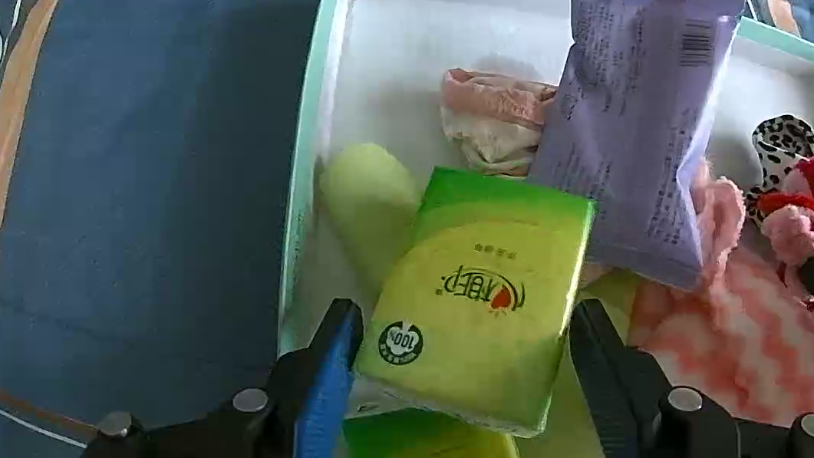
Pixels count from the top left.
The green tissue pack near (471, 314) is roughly 4.4 cm across.
